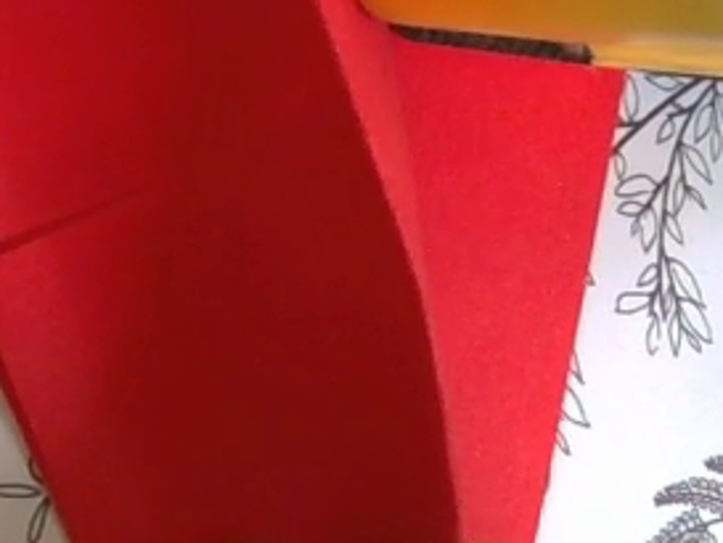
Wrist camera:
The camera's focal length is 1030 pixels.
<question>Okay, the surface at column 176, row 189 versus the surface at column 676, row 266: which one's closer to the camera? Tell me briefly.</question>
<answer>The surface at column 176, row 189 is nearer the lens.</answer>
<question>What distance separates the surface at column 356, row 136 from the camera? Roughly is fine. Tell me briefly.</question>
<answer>I'd estimate 97 mm.</answer>
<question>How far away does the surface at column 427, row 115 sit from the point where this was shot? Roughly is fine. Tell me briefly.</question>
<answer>Close to 109 mm.</answer>
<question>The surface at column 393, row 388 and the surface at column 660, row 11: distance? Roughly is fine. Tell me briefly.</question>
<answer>My estimate is 47 mm.</answer>
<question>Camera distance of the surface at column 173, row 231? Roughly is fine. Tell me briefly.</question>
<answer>It's about 96 mm away.</answer>
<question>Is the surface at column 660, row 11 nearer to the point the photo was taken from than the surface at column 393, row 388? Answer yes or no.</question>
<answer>yes</answer>
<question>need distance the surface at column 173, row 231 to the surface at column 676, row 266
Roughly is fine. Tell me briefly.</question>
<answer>Roughly 66 mm in a straight line.</answer>
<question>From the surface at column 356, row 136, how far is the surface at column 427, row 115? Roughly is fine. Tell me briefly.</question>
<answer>The distance is about 15 mm.</answer>
